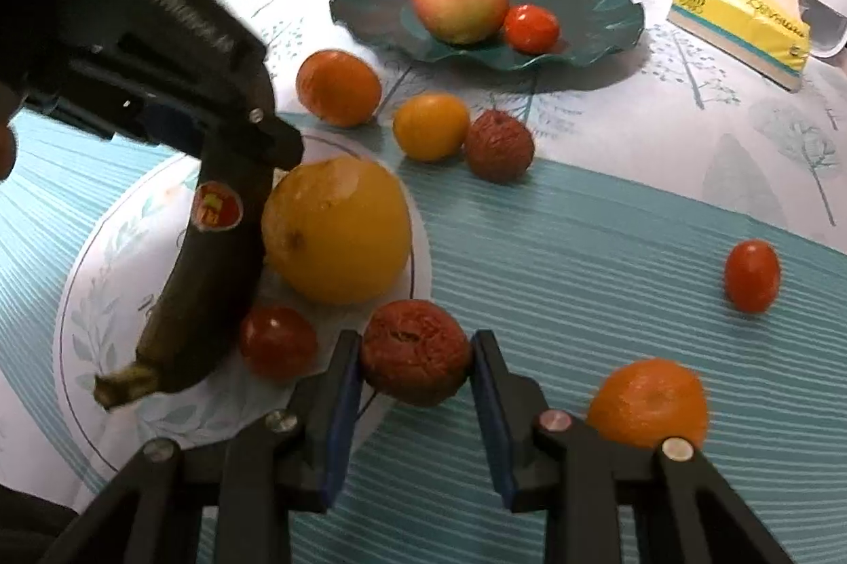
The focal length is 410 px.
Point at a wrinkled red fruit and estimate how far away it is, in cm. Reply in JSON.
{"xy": [415, 350], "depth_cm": 10.4}
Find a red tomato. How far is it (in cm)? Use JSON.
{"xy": [751, 274], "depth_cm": 12.5}
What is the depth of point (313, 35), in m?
0.30
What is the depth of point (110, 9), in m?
0.06
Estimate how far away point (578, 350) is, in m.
0.14
